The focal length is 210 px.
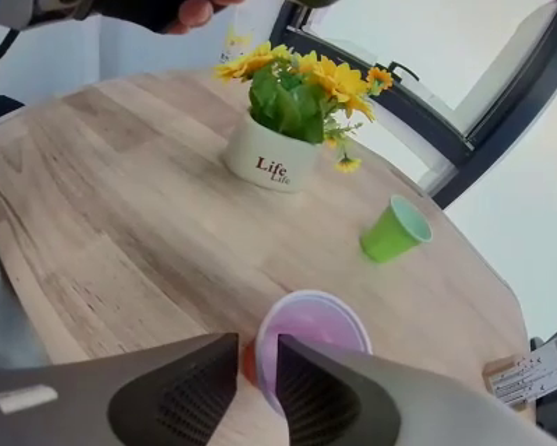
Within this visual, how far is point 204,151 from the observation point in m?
0.292

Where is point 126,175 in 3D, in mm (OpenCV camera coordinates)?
(-180, -59, 212)

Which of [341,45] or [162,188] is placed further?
[341,45]

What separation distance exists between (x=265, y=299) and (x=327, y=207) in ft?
0.600

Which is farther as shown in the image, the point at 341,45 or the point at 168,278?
the point at 341,45

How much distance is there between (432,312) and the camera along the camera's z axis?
0.276m

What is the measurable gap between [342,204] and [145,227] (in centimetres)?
28.8

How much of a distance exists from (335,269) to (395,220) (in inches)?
3.67

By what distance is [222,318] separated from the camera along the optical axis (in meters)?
0.166

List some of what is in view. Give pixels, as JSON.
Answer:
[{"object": "purple cup", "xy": [314, 332]}]

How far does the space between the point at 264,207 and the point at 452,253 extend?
47.6cm

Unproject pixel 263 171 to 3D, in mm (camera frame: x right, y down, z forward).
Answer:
(-19, -67, 268)

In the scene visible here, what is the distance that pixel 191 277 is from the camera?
17.6cm

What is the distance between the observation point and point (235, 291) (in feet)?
0.609

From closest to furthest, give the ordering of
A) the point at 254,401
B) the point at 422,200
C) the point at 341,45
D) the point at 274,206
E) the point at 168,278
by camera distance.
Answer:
the point at 254,401 → the point at 168,278 → the point at 274,206 → the point at 422,200 → the point at 341,45

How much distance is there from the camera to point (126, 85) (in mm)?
340

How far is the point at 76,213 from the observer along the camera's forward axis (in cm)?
16.0

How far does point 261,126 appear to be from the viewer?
23.7cm
